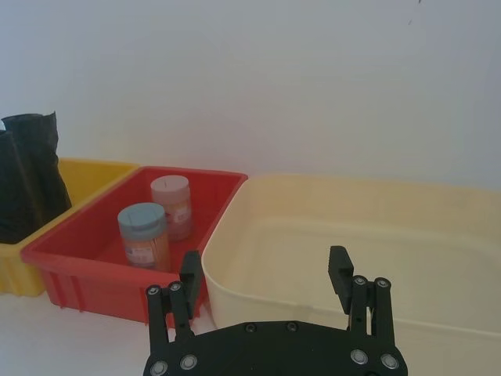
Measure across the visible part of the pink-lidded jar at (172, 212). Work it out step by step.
True size: about 8.6 cm
Edge pixels: (168, 175), (176, 240)
Size in pixels = sqrt((176 - 168)^2 + (240 - 175)^2) = 65 px
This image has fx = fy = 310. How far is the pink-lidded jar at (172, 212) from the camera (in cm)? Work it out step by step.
Depth = focal length * true size / size in pixels = 310 * 8.6 / 65 = 41.0 cm
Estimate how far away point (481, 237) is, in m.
0.405
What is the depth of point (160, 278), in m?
0.256
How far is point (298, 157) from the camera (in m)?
0.494
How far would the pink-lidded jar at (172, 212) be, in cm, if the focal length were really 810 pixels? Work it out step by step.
Depth = focal length * true size / size in pixels = 810 * 8.6 / 65 = 107.2 cm
